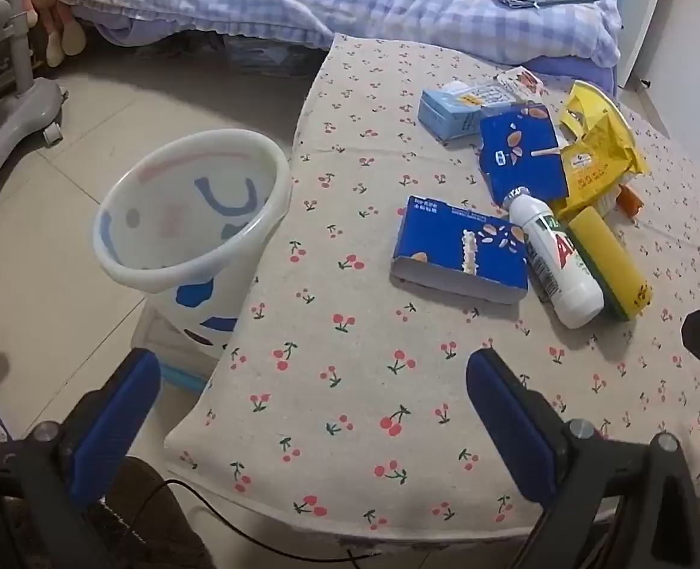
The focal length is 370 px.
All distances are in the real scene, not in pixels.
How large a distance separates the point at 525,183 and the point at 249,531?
0.518 meters

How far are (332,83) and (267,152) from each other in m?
0.164

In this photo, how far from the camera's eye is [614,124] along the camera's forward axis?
256mm

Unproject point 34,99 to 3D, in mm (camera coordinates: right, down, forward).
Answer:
(-951, -543, 697)

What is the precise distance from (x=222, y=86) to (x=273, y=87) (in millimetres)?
157

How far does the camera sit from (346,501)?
0.171m

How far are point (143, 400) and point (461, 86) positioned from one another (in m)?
0.428

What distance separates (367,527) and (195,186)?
364mm

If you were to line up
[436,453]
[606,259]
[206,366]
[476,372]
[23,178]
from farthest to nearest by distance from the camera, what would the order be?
[23,178] → [206,366] → [606,259] → [436,453] → [476,372]

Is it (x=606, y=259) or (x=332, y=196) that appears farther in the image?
(x=332, y=196)

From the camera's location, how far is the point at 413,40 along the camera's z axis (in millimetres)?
510

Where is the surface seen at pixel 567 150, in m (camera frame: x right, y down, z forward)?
(0.211, -0.120, 0.290)

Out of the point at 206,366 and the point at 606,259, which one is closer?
the point at 606,259

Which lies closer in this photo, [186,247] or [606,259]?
[606,259]

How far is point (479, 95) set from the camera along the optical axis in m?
0.335

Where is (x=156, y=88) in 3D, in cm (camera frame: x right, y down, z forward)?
(-59.4, -60.5, 91.1)

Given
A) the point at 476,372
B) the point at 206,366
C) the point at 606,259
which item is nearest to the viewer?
the point at 476,372

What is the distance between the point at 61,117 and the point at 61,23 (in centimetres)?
51.2

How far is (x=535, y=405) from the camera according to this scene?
0.264ft

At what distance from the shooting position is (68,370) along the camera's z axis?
0.464m

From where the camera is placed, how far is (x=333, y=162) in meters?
0.313

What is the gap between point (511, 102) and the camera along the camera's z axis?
0.333m

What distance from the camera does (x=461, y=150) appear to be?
33.4cm
